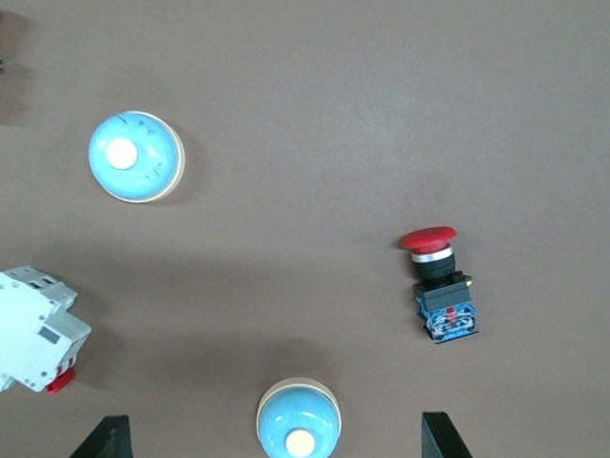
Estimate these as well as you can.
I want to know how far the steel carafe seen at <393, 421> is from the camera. I'd need a view that shows the steel carafe, and this one doesn't.
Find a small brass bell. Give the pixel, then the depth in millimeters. I don't see the small brass bell anywhere in the frame.
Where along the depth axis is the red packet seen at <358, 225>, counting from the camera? The camera can't see the red packet from here.
Compute the depth of the point at <351, 331> in camera coordinates. 374 mm from the camera.
The point at <523, 426> is how far from the camera? About 382 mm from the camera.
